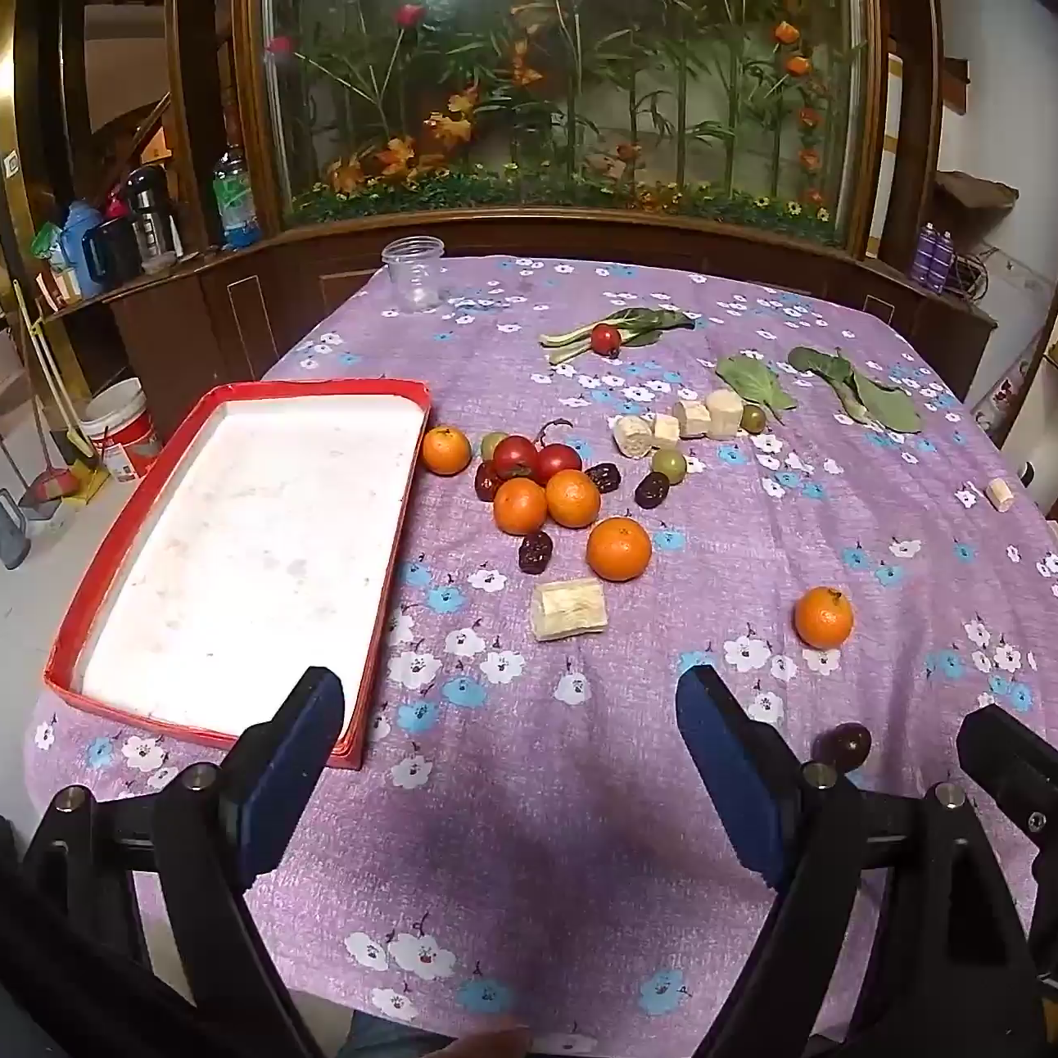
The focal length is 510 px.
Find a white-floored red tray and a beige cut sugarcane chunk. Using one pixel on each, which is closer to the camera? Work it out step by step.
White-floored red tray: pixel (245, 567), depth ≈ 28.8 cm
Beige cut sugarcane chunk: pixel (563, 608), depth ≈ 24.6 cm
Compare the depths: 24.6 < 28.8
Answer: beige cut sugarcane chunk
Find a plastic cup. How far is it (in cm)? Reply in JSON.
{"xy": [413, 260], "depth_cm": 53.7}
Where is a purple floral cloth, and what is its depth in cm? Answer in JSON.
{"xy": [526, 852], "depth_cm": 18.1}
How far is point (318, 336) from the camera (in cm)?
53.8
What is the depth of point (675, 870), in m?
0.171
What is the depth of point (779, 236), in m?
1.147
